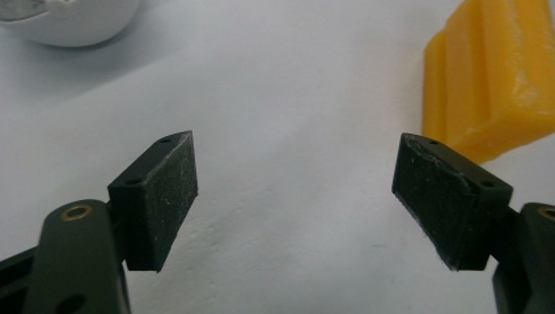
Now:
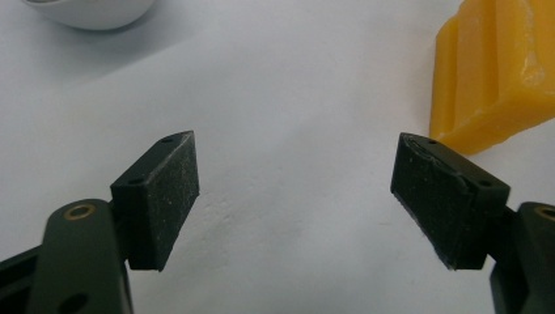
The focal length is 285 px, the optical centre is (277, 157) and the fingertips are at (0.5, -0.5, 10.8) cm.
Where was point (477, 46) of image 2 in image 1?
[466, 62]
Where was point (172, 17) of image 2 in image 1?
[152, 32]
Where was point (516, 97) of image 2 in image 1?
[509, 116]
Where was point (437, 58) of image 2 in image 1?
[426, 73]
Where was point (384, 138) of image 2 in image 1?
[375, 152]
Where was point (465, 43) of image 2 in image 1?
[454, 59]
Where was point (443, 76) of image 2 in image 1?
[432, 91]
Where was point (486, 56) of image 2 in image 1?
[476, 73]
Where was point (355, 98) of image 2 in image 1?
[345, 112]
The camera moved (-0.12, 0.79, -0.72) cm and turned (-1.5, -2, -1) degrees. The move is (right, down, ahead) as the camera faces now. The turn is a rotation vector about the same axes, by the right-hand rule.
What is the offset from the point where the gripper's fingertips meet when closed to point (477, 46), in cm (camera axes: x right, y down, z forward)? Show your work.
In image 1: (466, 62)
Lens distortion: small
Without the rotation = (466, 62) rotated by (1.5, 2, 1) degrees = (484, 55)
Parallax in y = 55 - 46 = 9 px, too small to triangulate
Depth by eye ~ 16.4 cm
Right of the camera = (x - centre x) * depth / focal length = (477 - 277) * 16.4 / 285 = 11.5 cm
Down from the camera = (y - centre y) * depth / focal length = (46 - 157) * 16.4 / 285 = -6.4 cm
From the fingertips = (right, down, depth) - fingertips = (11.5, -6.4, 16.4) - (0.5, -0.5, 10.8) = (11.0, -5.9, 5.6) cm
Between the fingers? no
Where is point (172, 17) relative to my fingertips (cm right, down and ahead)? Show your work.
In image 1: (152, 32)
Lens distortion: small
Without the rotation = (152, 32) rotated by (1.5, 2, 1) degrees = (165, 23)
Parallax in x = 165 - 172 = -7 px, too small to triangulate
Depth by eye ~ 20.3 cm
Right of the camera = (x - centre x) * depth / focal length = (172 - 277) * 20.3 / 285 = -7.5 cm
Down from the camera = (y - centre y) * depth / focal length = (17 - 157) * 20.3 / 285 = -10.0 cm
From the fingertips = (right, down, depth) - fingertips = (-7.5, -10.0, 20.3) - (0.5, -0.5, 10.8) = (-8.0, -9.5, 9.5) cm
Between the fingers? no
